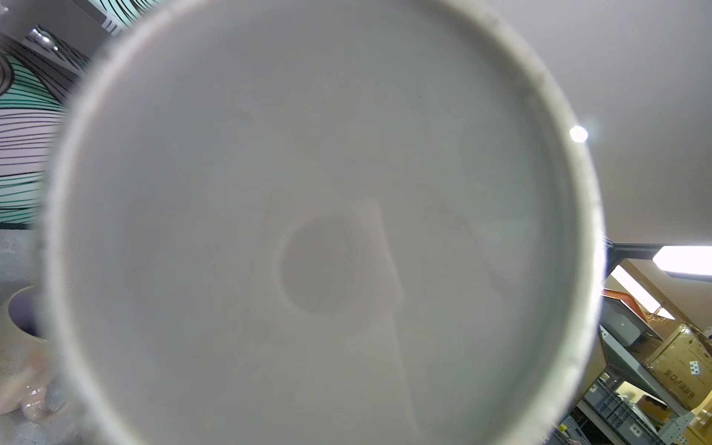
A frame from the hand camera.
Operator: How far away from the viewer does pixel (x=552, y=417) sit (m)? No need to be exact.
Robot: 0.08
